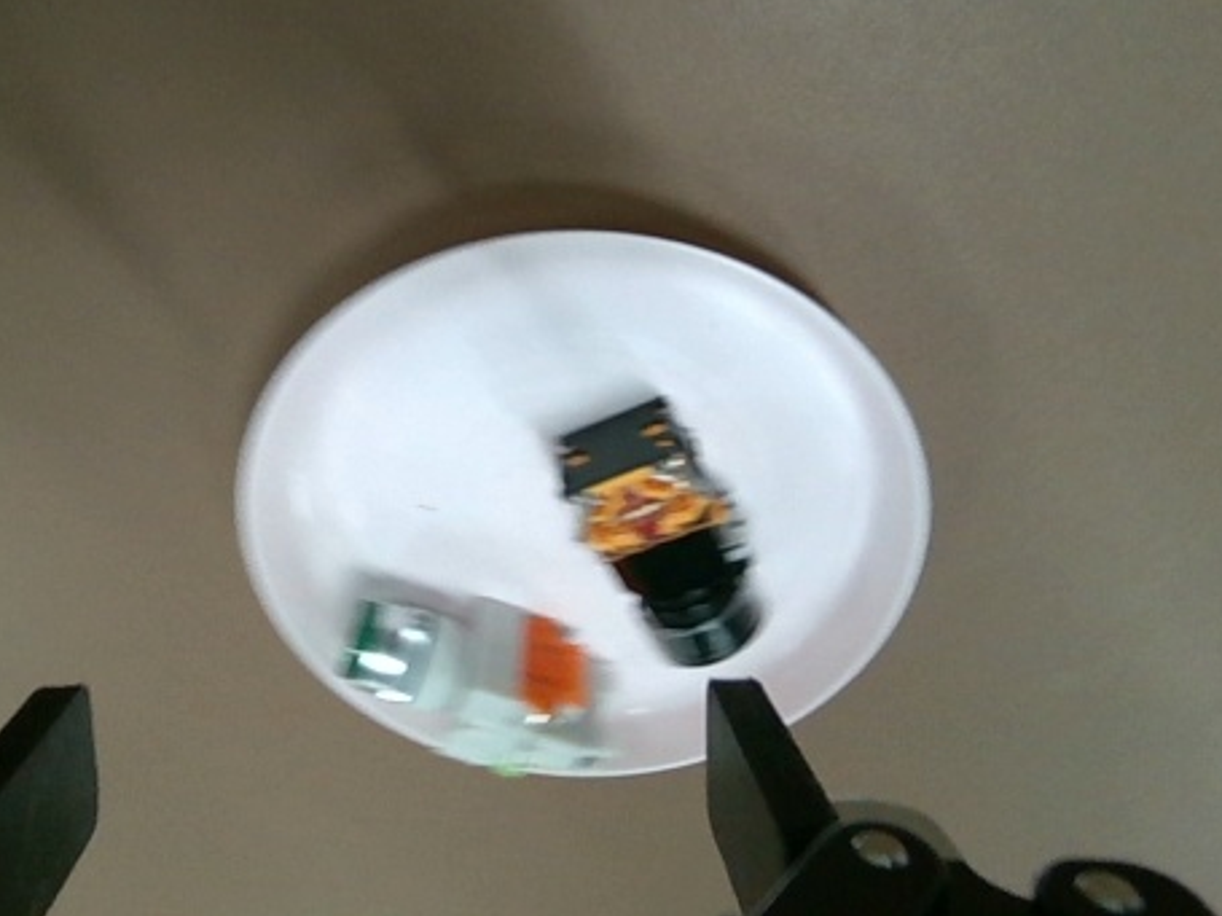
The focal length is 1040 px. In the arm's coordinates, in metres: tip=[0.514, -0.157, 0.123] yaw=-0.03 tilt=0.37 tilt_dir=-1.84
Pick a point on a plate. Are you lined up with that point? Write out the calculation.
Plate: at (398, 452)
Spot straight below the gripper: (463, 336)
Error right in the image: about -0.019 m
Error up in the image: about -0.039 m
Image right, in the arm's axes = (cos(yaw), sin(yaw)) = (cos(-0.03), sin(-0.03)) = (1.000, -0.030)
Image up, in the arm's axes = (-sin(yaw), cos(yaw)) = (0.030, 1.000)
Move = error right * image right + error up * image up = -0.019 * (1.000, -0.030) + (-0.039) * (0.030, 1.000) = (-0.020, -0.038) m
New position = tip + move = (0.514, -0.157) + (-0.020, -0.038) = (0.494, -0.195) m
Distance to move = sqrt((-0.020)^2 + (-0.038)^2) = 0.043 m
Lined up (within 0.02 m)? 0.043 >= 0.02, so no
